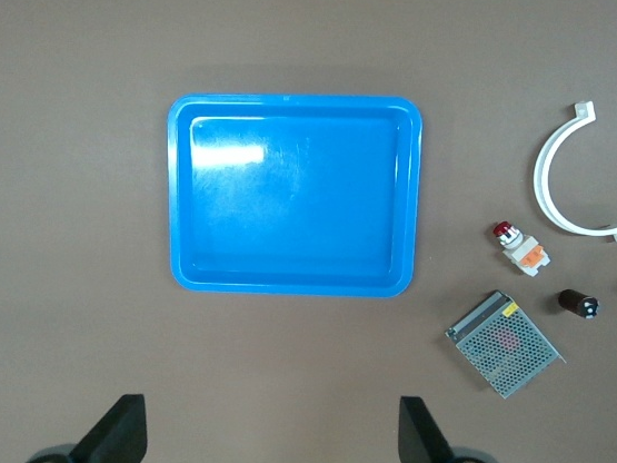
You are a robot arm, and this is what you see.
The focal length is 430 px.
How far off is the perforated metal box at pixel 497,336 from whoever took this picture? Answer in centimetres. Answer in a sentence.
Along the camera's viewing axis, the perforated metal box at pixel 497,336 is 58.9 cm out.
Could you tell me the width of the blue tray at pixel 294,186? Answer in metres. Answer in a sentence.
From the image, the width of the blue tray at pixel 294,186 is estimated at 0.334 m.
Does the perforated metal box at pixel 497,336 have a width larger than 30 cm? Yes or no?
no
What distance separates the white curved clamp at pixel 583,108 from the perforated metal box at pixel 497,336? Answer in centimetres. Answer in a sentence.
The perforated metal box at pixel 497,336 lies at a distance from the white curved clamp at pixel 583,108 of about 31.9 cm.
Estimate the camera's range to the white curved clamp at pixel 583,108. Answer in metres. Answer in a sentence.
The distance from the camera to the white curved clamp at pixel 583,108 is 0.554 m.
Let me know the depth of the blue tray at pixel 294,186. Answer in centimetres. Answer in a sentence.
Relative to the camera, the blue tray at pixel 294,186 sits at a depth of 60.0 cm.
